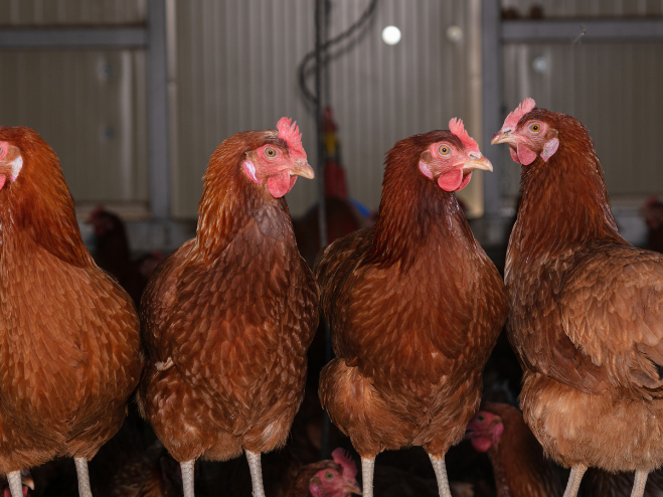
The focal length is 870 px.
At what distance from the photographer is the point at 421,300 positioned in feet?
8.16

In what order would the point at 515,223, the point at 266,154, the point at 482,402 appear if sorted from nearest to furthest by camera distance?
1. the point at 266,154
2. the point at 515,223
3. the point at 482,402

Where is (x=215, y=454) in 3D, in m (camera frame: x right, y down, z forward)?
(-0.36, 0.64, 2.72)

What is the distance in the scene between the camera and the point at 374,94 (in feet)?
26.3

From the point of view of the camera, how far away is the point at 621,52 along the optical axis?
8.04m

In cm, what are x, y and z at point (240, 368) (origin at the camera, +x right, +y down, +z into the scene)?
(-26, 35, 251)

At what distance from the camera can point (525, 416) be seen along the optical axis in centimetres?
277

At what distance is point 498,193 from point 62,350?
595 cm

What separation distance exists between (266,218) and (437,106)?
18.9 ft

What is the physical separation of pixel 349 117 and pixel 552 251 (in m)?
5.38

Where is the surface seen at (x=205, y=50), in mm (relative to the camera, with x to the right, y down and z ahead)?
(-1147, -1801, 7984)

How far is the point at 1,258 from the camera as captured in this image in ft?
7.98

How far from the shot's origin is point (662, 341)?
2.39 m

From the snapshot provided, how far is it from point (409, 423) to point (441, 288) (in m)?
0.45

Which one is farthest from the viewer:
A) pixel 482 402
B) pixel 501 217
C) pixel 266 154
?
pixel 501 217

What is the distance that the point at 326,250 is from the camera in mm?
3309

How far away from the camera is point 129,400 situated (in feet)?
9.30

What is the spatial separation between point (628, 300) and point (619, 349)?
140mm

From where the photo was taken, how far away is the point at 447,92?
7997 mm

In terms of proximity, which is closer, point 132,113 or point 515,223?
point 515,223

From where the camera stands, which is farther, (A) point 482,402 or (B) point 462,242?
(A) point 482,402

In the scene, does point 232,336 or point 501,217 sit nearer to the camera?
point 232,336

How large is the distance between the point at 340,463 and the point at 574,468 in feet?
3.20
